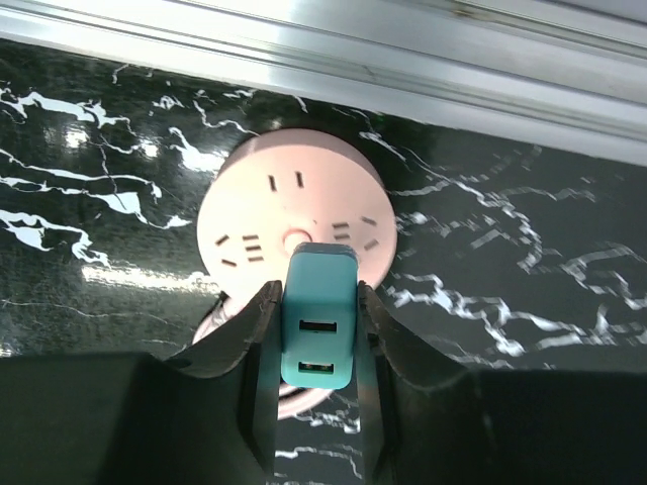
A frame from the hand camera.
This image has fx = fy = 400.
Q: What distance separates the surface at (87, 195) from the surface at (37, 401)?
A: Around 21.0 centimetres.
Q: The surface at (334, 198) and the surface at (284, 337): which one is nearer to the camera?
A: The surface at (284, 337).
Q: What's the z-distance of the surface at (87, 195) from the camera?
A: Around 21.3 centimetres.
Q: Say the depth of the surface at (150, 305).
A: Around 25.1 centimetres.
